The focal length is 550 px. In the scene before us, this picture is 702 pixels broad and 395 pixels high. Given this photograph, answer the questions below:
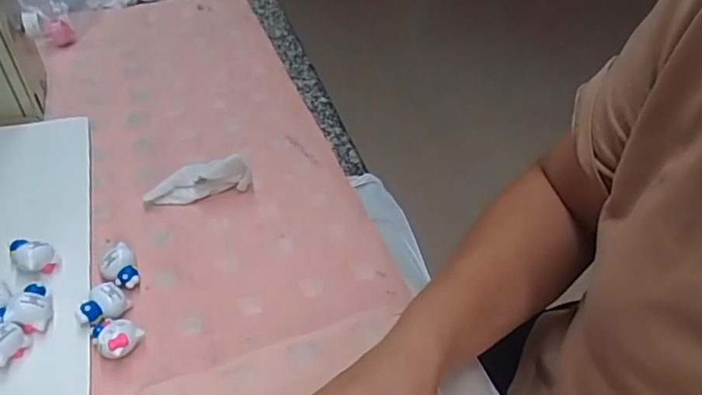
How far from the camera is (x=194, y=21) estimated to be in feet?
2.37

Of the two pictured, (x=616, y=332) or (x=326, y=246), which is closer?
(x=616, y=332)

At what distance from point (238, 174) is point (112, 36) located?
337mm

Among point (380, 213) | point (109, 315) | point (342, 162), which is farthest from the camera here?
point (342, 162)

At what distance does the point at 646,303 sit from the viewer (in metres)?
0.27

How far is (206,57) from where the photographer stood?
649mm

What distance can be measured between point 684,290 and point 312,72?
18.41 inches

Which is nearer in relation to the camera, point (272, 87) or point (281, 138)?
point (281, 138)

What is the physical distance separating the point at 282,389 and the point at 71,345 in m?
0.14

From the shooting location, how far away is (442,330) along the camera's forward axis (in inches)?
12.42

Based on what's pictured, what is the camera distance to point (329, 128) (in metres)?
0.55

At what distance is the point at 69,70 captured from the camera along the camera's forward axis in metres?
0.62

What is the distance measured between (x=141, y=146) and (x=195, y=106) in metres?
0.08

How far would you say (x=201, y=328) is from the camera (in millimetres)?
381

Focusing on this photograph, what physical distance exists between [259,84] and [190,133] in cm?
10.7

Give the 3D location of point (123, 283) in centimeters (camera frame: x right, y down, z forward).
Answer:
(-16.5, 6.2, 39.9)

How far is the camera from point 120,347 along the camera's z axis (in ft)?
1.15

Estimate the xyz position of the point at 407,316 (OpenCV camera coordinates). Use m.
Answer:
(0.034, 0.073, 0.335)

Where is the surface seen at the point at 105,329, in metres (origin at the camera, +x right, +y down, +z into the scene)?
(-0.160, 0.086, 0.358)

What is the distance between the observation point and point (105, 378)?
0.35 m

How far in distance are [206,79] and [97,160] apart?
0.537 ft

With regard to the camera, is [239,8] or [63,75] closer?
[63,75]

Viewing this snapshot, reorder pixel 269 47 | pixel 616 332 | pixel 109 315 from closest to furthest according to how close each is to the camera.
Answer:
1. pixel 616 332
2. pixel 109 315
3. pixel 269 47
